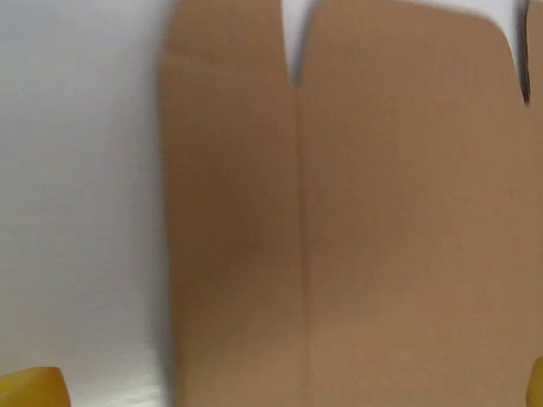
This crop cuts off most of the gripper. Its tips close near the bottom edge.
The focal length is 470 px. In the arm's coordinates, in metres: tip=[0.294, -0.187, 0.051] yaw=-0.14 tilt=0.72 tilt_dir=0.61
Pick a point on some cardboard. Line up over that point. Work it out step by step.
Cardboard: pixel (396, 230)
Where the gripper would land: (209, 342)
Offset right in the picture ≈ 0.069 m
Offset up in the picture ≈ 0.030 m
Picture right, in the arm's axes = (cos(yaw), sin(yaw)) = (cos(-0.14), sin(-0.14)) = (0.990, -0.140)
Picture up, in the arm's axes = (-sin(yaw), cos(yaw)) = (0.140, 0.990)
Move = offset right × picture right + offset up × picture up = 0.069 × (0.990, -0.140) + 0.030 × (0.140, 0.990) = (0.073, 0.020) m
Target = tip + move = (0.294, -0.187) + (0.073, 0.020) = (0.367, -0.167) m
Length of the move = √(0.073² + 0.020²) = 0.076 m
Lined up to begin with (within 0.02 m)? 0.076 ≥ 0.02, so no
